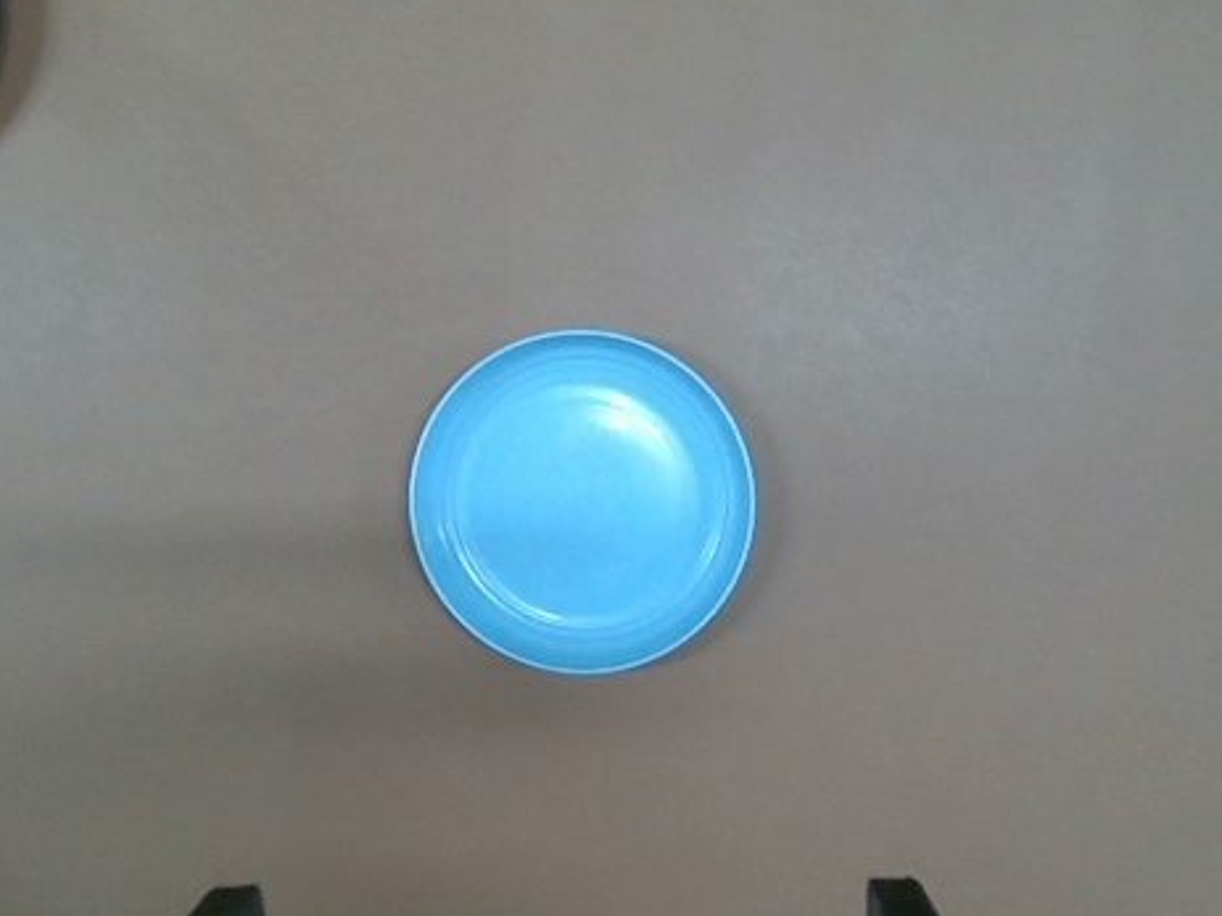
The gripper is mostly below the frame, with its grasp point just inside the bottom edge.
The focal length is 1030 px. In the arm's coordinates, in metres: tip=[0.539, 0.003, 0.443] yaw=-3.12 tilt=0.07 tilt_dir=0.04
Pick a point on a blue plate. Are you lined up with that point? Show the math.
Blue plate: at (581, 492)
Spot straight below the gripper: (666, 538)
Gap right in the picture ≈ -0.049 m
Gap up in the picture ≈ 0.027 m
Picture right, in the arm's axes = (cos(yaw), sin(yaw)) = (cos(-3.12), sin(-3.12)) = (-1.000, -0.022)
Picture up, in the arm's axes = (-sin(yaw), cos(yaw)) = (0.022, -1.000)
Move = gap right · picture right + gap up · picture up = -0.049 · (-1.000, -0.022) + 0.027 · (0.022, -1.000) = (0.050, -0.026) m
Goal = tip + move = (0.539, 0.003) + (0.050, -0.026) = (0.589, -0.023) m
Length of the move = √(0.050² + (-0.026)²) = 0.056 m
Lined up (within 0.02 m)? 0.056 ≥ 0.02, so no
